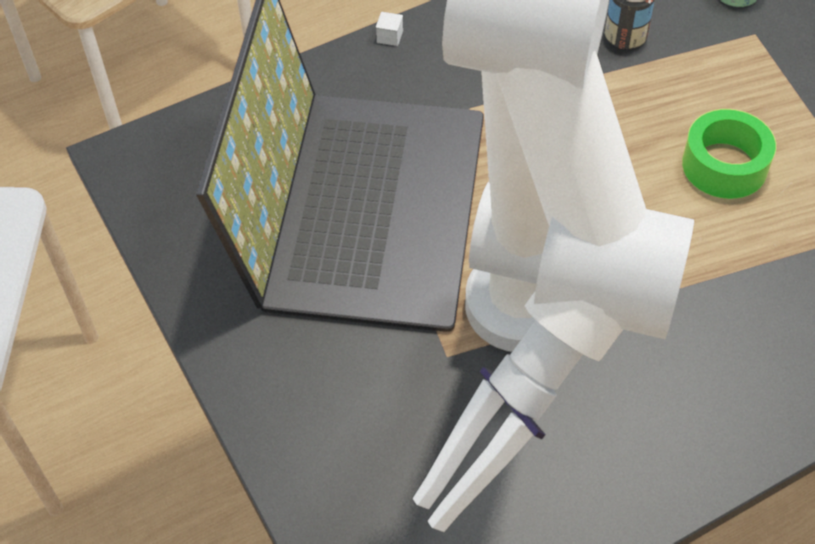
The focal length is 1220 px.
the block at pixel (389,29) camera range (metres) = 1.70
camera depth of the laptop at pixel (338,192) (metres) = 1.56
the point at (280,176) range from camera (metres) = 1.52
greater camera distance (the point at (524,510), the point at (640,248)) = point at (524,510)
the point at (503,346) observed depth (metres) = 1.43
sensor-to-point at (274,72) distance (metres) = 1.50
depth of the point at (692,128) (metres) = 1.56
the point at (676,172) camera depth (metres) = 1.59
